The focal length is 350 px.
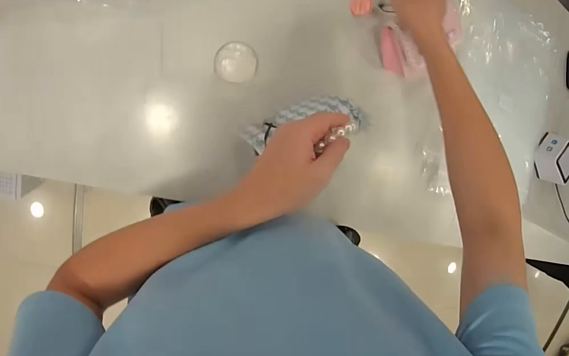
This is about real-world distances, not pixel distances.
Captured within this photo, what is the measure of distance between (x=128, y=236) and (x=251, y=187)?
13.4 centimetres

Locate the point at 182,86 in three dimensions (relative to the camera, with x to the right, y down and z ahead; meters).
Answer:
(-0.147, -0.136, 0.486)

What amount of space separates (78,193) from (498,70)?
1501mm

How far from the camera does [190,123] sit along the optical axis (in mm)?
499

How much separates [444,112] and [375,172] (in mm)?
241

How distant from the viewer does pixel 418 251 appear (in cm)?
132.1

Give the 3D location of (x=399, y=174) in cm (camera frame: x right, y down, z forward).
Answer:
(20.8, -0.9, 61.3)

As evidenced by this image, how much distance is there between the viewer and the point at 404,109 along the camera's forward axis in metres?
0.564

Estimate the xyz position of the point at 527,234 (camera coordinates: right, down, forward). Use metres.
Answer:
(0.556, 0.111, 0.652)

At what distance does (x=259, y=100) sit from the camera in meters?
0.516

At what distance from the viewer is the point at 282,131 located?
0.339m

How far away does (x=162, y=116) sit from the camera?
1.593 feet

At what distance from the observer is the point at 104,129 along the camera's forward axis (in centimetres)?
46.2

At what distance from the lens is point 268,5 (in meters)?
0.490

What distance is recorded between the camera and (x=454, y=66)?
37.4 cm

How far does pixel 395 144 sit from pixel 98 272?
0.500 meters
